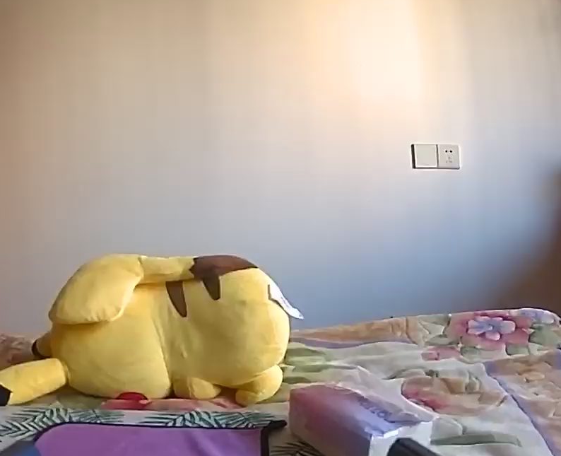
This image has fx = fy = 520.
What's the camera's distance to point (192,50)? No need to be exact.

70 inches

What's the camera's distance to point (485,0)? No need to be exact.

68 inches

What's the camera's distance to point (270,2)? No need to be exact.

69 inches

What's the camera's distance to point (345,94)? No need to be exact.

69 inches

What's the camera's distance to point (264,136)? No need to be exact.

70 inches

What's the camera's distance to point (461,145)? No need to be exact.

69 inches

